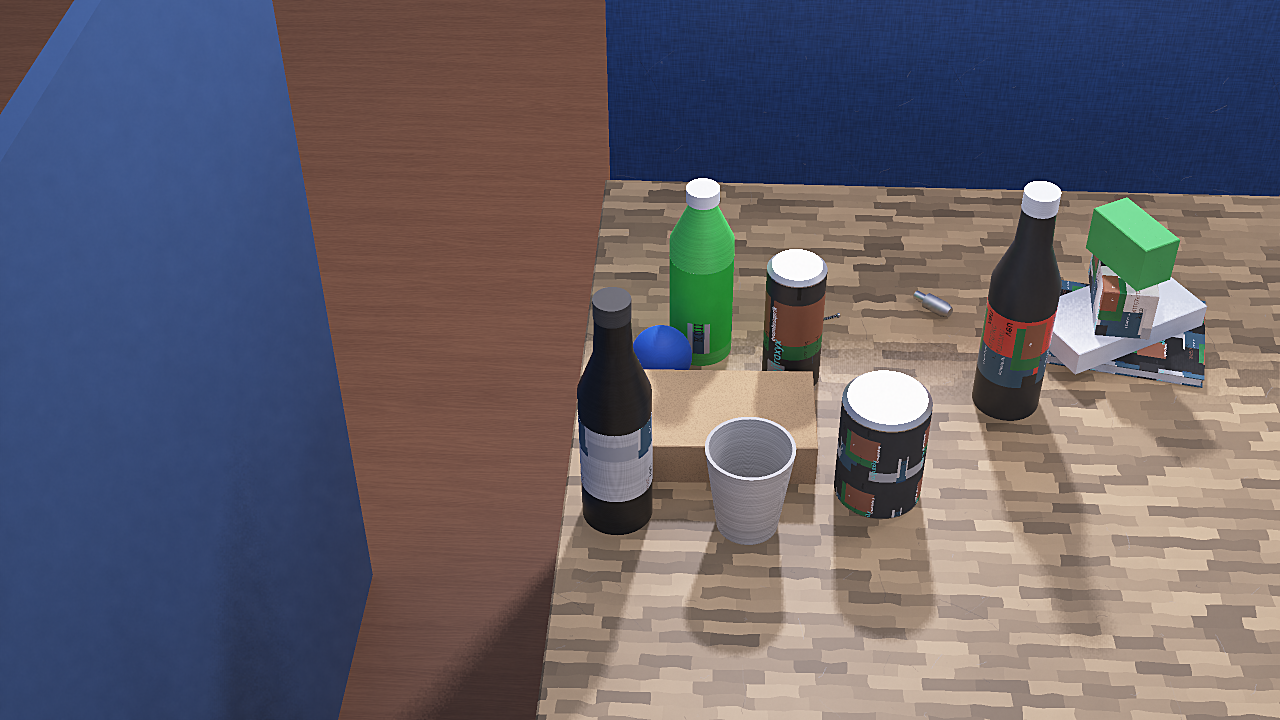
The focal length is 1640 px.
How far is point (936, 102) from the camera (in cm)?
189.2
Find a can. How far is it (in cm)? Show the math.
Position in the image: (882, 444)
Opposite edges: (874, 518), (890, 371)
Span in pixels = sqrt((890 - 874)^2 + (518 - 371)^2) = 148 px
Physical span ≈ 12.6 cm
Distance from the camera = focal length * physical span / span in pixels = 1640 * 12.6 / 148 = 139.6 cm
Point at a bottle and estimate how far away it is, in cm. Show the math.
Position in the image: (702, 274)
Opposite edges: (670, 272), (733, 272)
Span in pixels = 733 - 670 = 63 px
Physical span ≈ 5.7 cm
Distance from the camera = focal length * physical span / span in pixels = 1640 * 5.7 / 63 = 148.4 cm
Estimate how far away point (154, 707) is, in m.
1.384
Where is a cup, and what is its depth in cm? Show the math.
Position in the image: (751, 457)
Opposite edges: (750, 417), (750, 544)
Span in pixels = 544 - 417 = 127 px
Physical span ≈ 10.5 cm
Distance from the camera = focal length * physical span / span in pixels = 1640 * 10.5 / 127 = 135.6 cm
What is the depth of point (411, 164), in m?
2.992
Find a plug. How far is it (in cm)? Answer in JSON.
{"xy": [933, 304], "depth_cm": 159.2}
